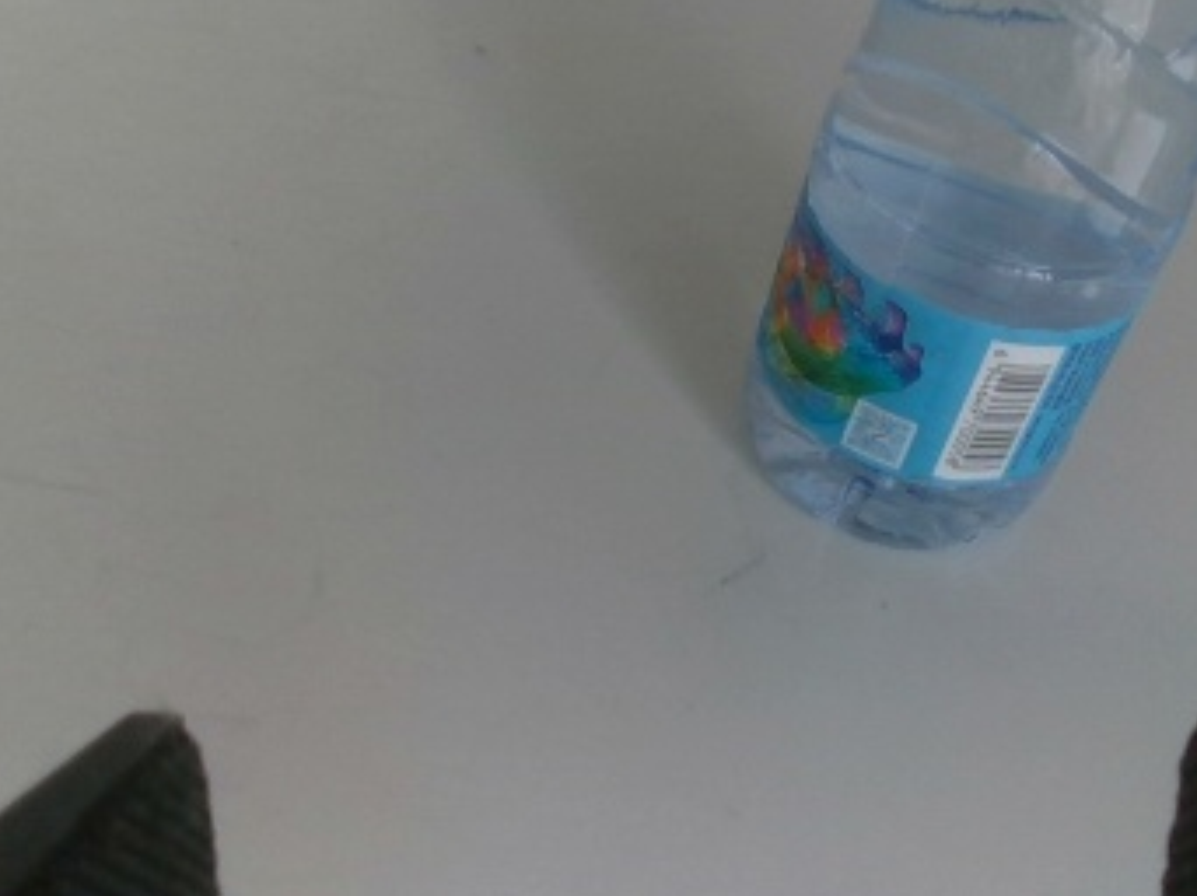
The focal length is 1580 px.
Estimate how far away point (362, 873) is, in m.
0.237
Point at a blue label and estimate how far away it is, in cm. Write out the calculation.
Location: (939, 393)
Endpoints: (769, 308), (1074, 421)
Apparent size = √((1074 - 769)² + (421 - 308)²) = 325 px
True size ≈ 5.9 cm
Depth = focal length × true size / apparent size = 1580 × 5.9 / 325 = 28.7 cm
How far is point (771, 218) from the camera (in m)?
0.383
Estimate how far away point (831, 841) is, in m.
0.257
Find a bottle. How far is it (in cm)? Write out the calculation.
Location: (1023, 117)
Endpoints: (850, 64), (1188, 199)
Apparent size = √((1188 - 850)² + (199 - 64)²) = 364 px
True size ≈ 6.1 cm
Depth = focal length × true size / apparent size = 1580 × 6.1 / 364 = 26.5 cm
